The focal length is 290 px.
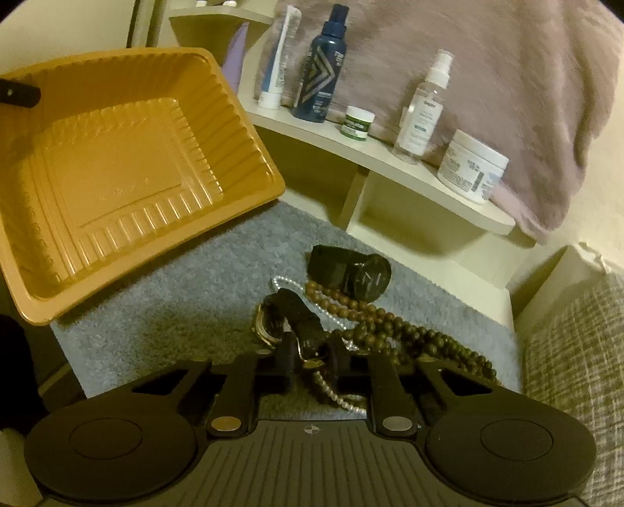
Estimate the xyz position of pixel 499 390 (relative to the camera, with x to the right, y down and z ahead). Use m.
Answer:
(0.051, 0.033, 0.061)

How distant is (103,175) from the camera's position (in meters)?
0.206

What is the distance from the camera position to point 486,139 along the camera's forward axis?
256mm

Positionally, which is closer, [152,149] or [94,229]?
[94,229]

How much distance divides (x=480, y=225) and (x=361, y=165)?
126mm

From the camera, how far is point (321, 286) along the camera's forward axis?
0.239 m

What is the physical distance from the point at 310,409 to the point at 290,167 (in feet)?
1.051

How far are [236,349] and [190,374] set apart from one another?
10.8 cm

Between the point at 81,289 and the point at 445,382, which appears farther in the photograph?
the point at 81,289

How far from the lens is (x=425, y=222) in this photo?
0.351 metres

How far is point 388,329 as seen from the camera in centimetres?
21.1

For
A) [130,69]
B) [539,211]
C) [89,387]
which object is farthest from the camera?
[539,211]

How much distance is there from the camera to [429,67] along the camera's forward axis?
9.57 inches

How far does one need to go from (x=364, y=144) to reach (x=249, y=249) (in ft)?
0.528

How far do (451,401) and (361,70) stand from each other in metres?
0.344

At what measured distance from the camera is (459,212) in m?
0.239

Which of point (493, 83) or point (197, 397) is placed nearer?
point (197, 397)

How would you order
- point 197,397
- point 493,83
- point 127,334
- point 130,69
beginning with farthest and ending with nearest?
1. point 493,83
2. point 130,69
3. point 127,334
4. point 197,397

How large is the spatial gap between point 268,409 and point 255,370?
3.52 inches

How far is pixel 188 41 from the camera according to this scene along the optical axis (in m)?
0.310

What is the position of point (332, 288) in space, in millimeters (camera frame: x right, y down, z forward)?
(18, 16, 236)

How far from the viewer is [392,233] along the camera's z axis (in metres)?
0.361

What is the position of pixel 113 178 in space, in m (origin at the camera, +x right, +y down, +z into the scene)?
(-0.181, -0.083, 0.213)
